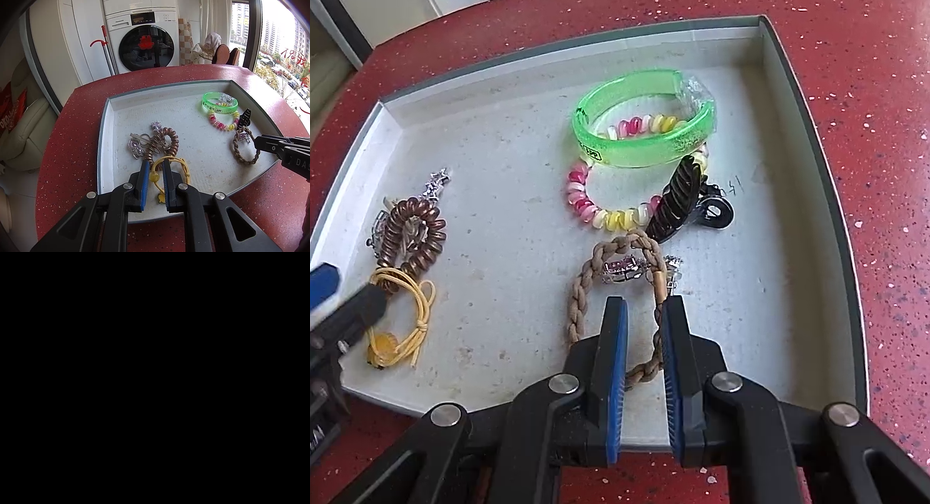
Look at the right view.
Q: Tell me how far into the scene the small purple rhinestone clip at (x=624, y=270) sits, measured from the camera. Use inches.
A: 6.0 in
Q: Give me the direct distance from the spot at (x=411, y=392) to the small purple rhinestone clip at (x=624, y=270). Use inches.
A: 5.1 in
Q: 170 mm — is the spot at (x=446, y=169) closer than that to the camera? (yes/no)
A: no
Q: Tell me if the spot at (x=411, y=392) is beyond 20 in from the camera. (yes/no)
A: no
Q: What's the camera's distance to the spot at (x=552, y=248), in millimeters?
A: 182 mm
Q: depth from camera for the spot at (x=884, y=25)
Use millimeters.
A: 202 mm
